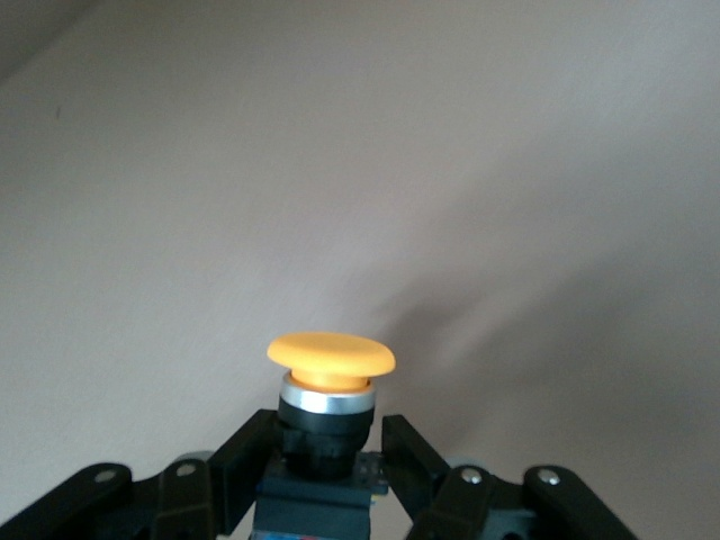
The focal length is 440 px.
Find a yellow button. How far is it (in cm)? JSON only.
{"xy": [329, 362], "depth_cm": 12.4}
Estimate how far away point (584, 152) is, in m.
0.202
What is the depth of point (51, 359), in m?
0.233
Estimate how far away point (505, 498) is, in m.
0.102
